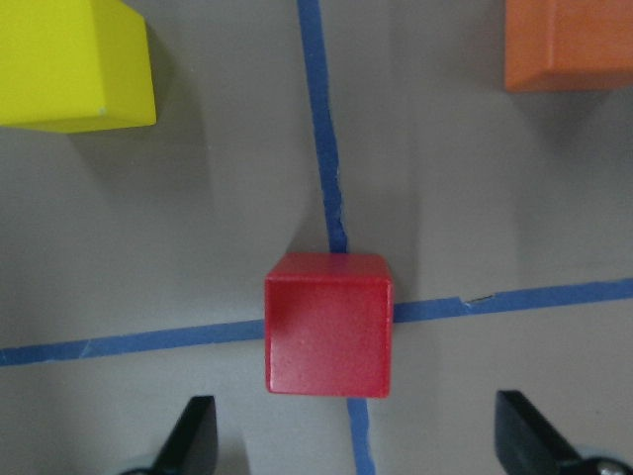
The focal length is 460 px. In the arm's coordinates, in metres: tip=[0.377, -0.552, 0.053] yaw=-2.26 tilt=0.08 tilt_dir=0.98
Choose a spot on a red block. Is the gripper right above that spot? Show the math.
Red block: at (328, 301)
Going straight down, the gripper lands at: (353, 392)
Gap right in the picture: about -0.009 m
Gap up in the picture: about 0.035 m
Picture right, in the arm's axes = (cos(yaw), sin(yaw)) = (cos(-2.26), sin(-2.26)) = (-0.636, -0.772)
Picture up, in the arm's axes = (-sin(yaw), cos(yaw)) = (0.772, -0.636)
Move = gap right * picture right + gap up * picture up = -0.009 * (-0.636, -0.772) + 0.035 * (0.772, -0.636) = (0.033, -0.015) m
Target = tip + move = (0.377, -0.552) + (0.033, -0.015) = (0.410, -0.567) m
Distance to move = sqrt(0.033^2 + (-0.015)^2) = 0.036 m
Lined up (within 0.02 m)? 0.036 >= 0.02, so no
